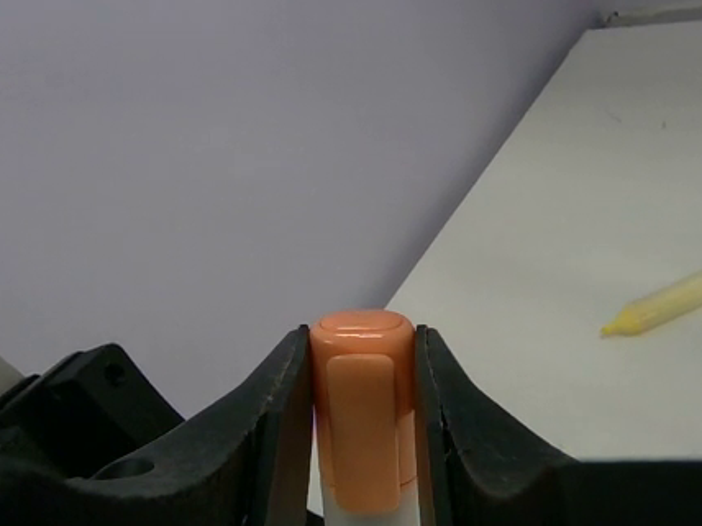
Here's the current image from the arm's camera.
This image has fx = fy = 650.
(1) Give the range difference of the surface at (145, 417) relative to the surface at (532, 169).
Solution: -46.5 cm
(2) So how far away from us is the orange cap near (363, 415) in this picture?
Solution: 13.8 cm
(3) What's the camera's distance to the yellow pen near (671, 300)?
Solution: 44.7 cm
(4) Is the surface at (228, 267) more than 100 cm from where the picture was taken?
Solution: no
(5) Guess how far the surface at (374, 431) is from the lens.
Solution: 14.0 cm
